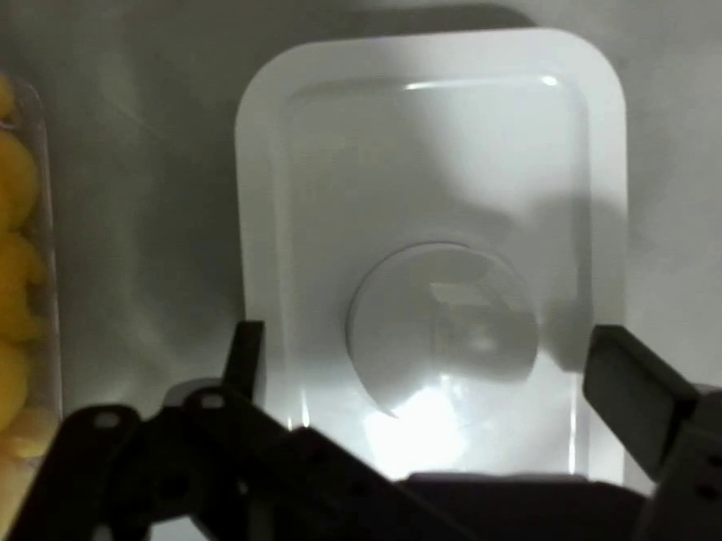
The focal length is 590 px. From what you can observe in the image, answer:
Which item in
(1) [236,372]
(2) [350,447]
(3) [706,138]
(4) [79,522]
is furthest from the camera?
(3) [706,138]

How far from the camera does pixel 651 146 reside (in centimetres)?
20.4

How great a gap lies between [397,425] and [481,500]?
9.2 cm

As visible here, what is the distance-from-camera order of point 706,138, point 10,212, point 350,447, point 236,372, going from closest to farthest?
point 236,372 < point 10,212 < point 350,447 < point 706,138

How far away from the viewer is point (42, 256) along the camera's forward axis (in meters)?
0.188

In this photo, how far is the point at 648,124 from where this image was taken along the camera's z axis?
0.203m

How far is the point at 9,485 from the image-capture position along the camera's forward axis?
16.9cm

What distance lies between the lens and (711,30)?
20.0cm

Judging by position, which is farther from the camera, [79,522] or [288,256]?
[288,256]

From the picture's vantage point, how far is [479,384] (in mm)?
179

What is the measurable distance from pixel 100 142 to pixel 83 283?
0.154ft

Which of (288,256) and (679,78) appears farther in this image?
(679,78)

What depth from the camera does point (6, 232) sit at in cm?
16.4

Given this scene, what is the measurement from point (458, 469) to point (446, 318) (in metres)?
0.050

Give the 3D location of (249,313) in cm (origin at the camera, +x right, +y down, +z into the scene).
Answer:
(-3.2, 1.2, 16.8)

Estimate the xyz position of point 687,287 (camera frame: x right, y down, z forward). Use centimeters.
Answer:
(11.2, 0.6, 21.2)

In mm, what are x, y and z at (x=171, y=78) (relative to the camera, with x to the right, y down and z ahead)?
(-61, -61, 187)

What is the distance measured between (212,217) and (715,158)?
16.8 centimetres

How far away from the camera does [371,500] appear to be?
0.269 ft

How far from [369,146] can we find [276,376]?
0.233ft

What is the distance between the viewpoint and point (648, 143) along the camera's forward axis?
0.668 ft

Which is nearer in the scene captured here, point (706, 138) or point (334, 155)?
point (334, 155)
